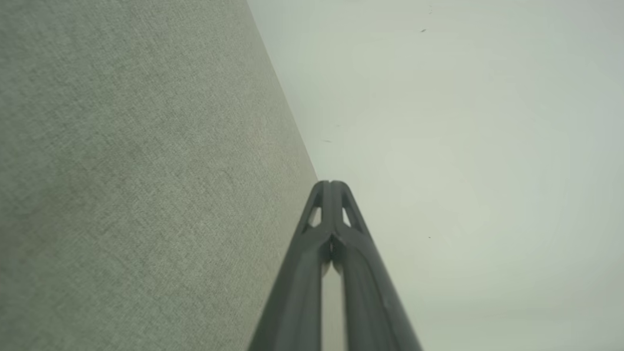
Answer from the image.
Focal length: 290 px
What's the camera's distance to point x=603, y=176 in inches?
20.4 inches or so.
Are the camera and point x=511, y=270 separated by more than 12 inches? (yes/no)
yes
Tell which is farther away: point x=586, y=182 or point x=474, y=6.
Point x=586, y=182 is the farther one.
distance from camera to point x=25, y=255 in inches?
Close to 4.3 inches.
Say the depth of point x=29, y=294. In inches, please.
It's about 4.3 inches away.
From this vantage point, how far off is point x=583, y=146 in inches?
Maybe 19.6 inches.
